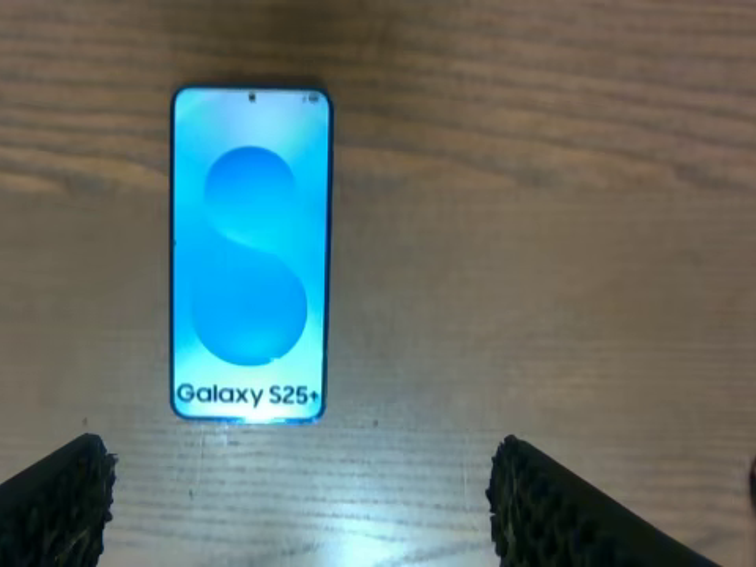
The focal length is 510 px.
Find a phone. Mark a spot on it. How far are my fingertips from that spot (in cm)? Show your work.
Where the fingertips would meet: at (300, 465), depth ≈ 9.5 cm
Phone: at (251, 148), depth ≈ 23.5 cm
Ahead = object depth − fingertip depth = 23.5 − 9.5 = 14.0 cm
Right of the fingertips ≈ -2.4 cm
Down from the fingertips ≈ -9.6 cm
Total distance = √(ahead² + right² + down²) = √(14.0² + (-2.4)² + (-9.6)²) = 17.1 cm
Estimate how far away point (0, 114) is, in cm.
24.1
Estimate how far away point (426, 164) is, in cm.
24.8
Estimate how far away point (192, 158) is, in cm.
23.5
